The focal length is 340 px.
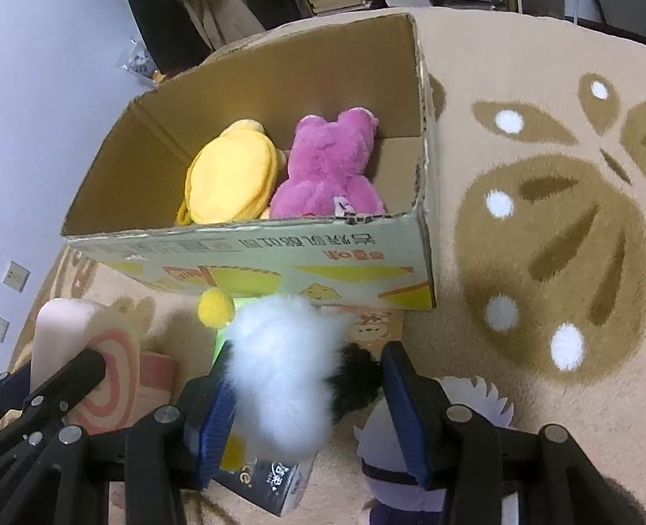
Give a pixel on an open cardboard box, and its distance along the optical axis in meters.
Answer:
(259, 249), 0.145 meters

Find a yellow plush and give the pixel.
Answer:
(231, 178)

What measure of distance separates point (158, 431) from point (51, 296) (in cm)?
46.7

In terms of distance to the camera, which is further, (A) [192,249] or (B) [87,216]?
(B) [87,216]

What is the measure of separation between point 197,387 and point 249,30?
4.039 ft

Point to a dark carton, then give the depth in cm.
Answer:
(270, 481), 16.2 cm

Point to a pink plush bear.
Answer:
(330, 167)

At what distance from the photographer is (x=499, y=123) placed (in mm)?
237

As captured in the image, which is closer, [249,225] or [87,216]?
[249,225]

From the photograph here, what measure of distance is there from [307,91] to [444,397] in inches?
8.64

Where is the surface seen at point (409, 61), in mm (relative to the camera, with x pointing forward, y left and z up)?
(185, -56, 129)

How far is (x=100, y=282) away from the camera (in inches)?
12.79

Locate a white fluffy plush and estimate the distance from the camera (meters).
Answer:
[286,371], 0.092 meters

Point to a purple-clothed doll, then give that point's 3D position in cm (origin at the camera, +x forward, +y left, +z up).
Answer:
(397, 481), at (12.9, -3.4, -9.9)

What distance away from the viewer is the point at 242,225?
125 mm

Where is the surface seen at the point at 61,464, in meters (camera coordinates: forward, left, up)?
(0.048, 0.058, -0.045)

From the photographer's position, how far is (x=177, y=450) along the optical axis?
6.6 cm

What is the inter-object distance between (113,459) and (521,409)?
18.9cm

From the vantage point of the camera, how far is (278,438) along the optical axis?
0.09 m

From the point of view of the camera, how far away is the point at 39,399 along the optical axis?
0.10m

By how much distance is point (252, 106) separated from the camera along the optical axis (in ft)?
0.81

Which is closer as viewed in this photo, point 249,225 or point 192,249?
point 249,225

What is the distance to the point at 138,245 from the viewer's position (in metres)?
0.16
